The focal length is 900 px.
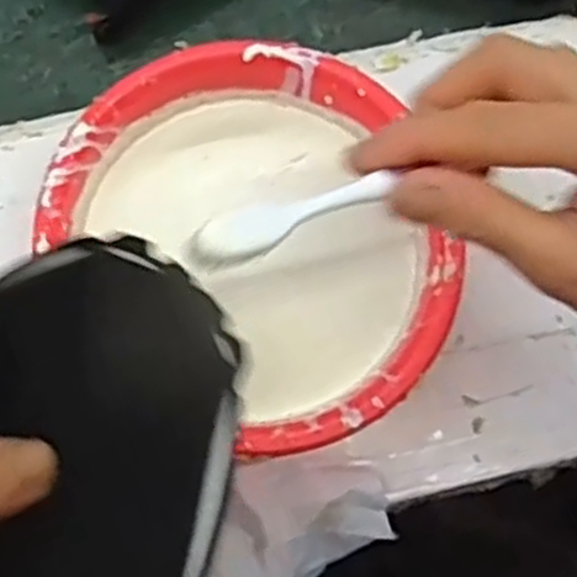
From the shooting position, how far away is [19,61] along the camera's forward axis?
0.544 m

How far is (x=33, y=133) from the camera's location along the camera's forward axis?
1.610ft

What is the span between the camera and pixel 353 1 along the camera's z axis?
1.875ft

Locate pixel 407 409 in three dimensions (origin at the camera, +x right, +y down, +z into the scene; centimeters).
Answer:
(5.9, 5.9, 47.5)

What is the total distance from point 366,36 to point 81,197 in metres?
0.236

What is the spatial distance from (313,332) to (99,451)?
0.126 meters

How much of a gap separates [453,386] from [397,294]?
7.6cm

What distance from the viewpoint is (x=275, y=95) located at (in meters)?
0.459

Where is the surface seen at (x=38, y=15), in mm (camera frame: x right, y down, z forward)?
(-161, -175, 554)

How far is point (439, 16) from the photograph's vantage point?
0.579m

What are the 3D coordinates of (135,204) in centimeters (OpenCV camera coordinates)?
(-7.6, -4.2, 43.8)

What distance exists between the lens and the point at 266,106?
0.460m

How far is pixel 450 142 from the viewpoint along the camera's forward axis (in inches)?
11.66

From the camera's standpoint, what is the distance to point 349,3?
22.46 inches

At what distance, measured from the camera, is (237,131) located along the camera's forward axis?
45.7cm

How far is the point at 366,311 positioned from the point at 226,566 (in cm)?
13.6
